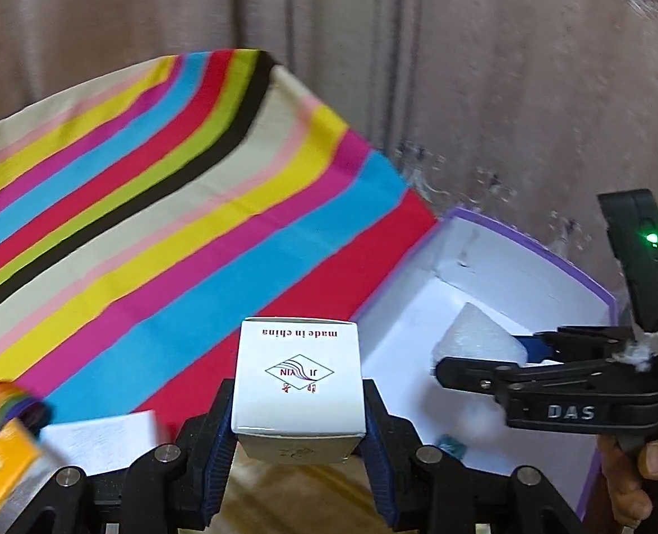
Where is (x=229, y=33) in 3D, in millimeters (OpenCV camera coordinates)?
(-173, -447, 525)

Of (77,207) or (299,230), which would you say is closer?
(299,230)

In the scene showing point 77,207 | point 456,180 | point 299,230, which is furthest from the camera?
point 456,180

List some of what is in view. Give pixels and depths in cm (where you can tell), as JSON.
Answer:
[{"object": "white foam block", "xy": [482, 338], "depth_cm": 19.6}, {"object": "paper leaflet", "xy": [100, 436], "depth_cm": 14.9}, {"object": "rainbow tape roll", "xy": [5, 408]}, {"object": "purple-rimmed white box", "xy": [548, 257], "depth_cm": 35.7}, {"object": "striped cloth", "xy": [134, 201], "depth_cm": 39.8}, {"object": "small white carton", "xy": [297, 380], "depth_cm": 10.3}]

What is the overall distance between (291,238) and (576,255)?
885mm

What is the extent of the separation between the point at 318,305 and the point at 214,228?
153mm

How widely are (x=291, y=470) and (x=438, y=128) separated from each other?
983mm

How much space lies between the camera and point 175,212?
38.0cm

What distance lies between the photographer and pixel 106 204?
396mm

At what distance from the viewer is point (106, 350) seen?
0.763ft

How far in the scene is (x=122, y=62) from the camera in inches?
19.25

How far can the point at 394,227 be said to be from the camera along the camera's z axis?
37.3 centimetres

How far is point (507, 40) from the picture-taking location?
2.149 ft

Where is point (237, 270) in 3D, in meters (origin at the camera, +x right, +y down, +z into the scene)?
(-0.084, 0.003, 0.309)

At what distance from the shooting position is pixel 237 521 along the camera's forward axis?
4.91 inches

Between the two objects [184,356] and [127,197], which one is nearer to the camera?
[184,356]

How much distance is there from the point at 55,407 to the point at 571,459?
0.50m

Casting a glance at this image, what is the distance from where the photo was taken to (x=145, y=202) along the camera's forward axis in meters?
0.40
